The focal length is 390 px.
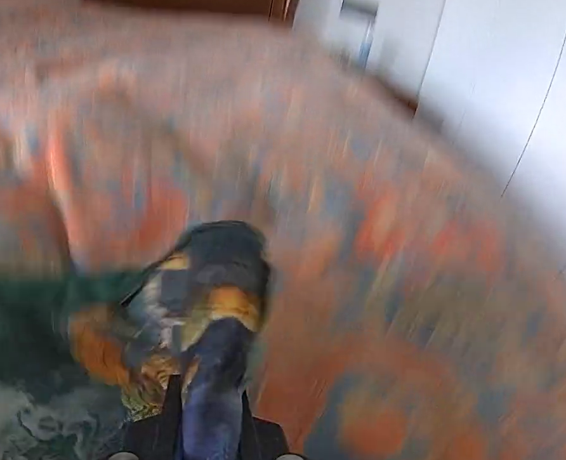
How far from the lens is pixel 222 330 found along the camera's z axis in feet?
0.380

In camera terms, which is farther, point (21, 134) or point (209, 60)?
point (209, 60)

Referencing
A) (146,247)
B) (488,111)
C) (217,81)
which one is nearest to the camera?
(146,247)

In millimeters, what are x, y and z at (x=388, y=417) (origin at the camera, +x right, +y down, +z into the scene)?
(60, 97, 187)

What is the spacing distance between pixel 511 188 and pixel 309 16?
1.082m

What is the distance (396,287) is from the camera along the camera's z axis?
0.836ft

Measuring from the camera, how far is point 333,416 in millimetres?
183

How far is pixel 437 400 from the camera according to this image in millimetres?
196

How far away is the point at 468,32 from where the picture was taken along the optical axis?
4.813ft

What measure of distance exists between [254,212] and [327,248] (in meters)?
0.060

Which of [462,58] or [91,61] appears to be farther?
[462,58]

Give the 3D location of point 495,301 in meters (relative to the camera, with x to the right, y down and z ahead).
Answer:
(0.165, 0.047, 0.262)

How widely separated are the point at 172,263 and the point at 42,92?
49.3 cm

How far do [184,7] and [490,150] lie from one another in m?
1.300

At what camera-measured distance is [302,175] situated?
34.6 cm

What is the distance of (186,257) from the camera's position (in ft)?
0.472

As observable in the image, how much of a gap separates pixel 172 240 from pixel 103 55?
624mm

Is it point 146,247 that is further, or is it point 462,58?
point 462,58

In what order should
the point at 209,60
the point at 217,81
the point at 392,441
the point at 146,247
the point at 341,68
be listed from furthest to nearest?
the point at 341,68
the point at 209,60
the point at 217,81
the point at 146,247
the point at 392,441

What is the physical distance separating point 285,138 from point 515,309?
279mm

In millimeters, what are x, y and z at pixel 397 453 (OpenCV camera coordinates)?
(64, 110, 171)

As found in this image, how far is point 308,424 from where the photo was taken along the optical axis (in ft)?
0.583

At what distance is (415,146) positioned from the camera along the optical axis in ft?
1.601
